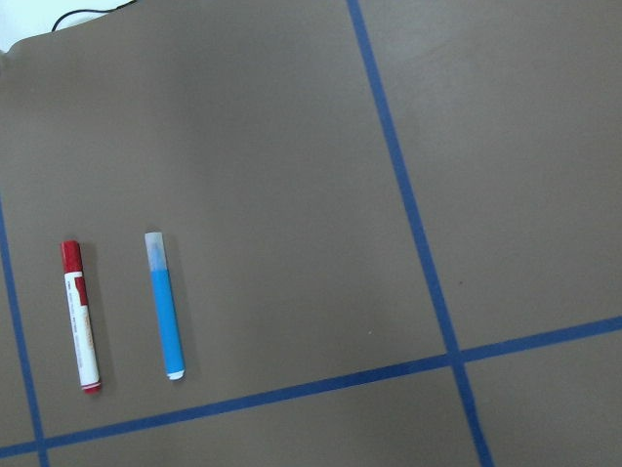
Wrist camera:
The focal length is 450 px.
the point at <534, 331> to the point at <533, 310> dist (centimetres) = 1.7
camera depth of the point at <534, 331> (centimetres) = 35.0
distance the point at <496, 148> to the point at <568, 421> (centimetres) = 21.8
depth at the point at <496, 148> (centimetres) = 36.6
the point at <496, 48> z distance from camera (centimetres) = 37.3
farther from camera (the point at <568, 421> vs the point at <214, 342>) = point at <214, 342>
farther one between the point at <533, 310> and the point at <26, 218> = point at <26, 218>
